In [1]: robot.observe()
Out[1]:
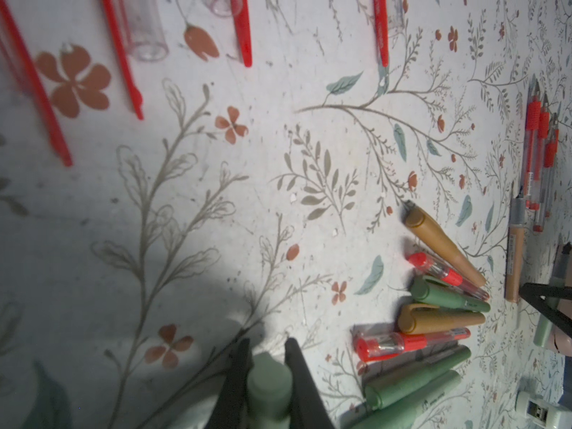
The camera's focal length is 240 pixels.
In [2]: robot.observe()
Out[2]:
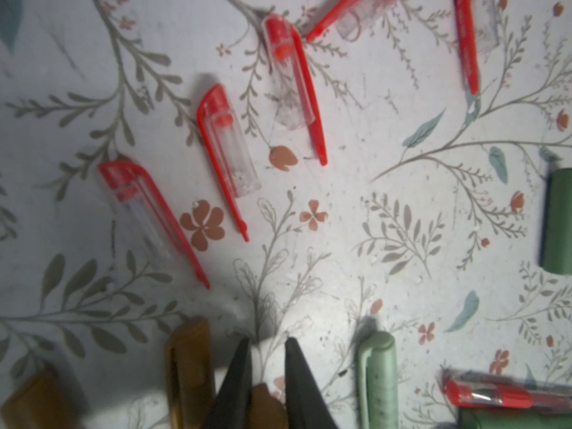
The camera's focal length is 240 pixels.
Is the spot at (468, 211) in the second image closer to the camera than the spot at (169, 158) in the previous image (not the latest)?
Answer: No.
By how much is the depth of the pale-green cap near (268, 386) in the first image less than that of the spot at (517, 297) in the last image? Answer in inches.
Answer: 3.6 inches.
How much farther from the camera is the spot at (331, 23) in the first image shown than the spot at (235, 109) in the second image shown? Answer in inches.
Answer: 1.0 inches.
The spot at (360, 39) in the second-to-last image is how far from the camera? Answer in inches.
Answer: 5.0 inches.
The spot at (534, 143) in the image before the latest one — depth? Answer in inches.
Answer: 12.3 inches.
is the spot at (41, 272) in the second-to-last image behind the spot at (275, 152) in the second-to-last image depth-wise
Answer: No.
